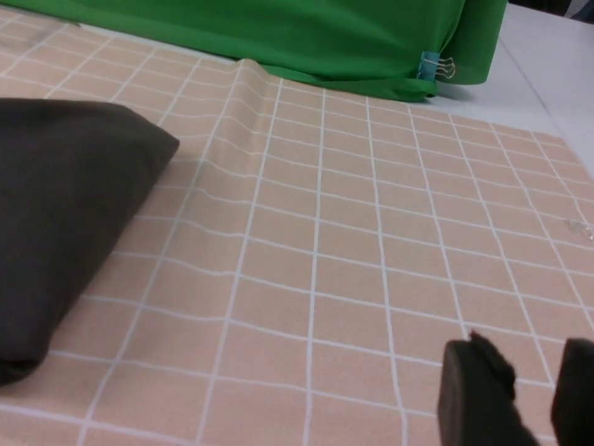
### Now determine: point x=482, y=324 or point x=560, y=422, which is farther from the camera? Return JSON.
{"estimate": "point x=482, y=324"}

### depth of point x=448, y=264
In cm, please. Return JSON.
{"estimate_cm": 40.3}

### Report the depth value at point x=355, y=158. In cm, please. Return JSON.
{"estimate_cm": 51.2}

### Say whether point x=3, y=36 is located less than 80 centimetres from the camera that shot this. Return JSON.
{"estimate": true}

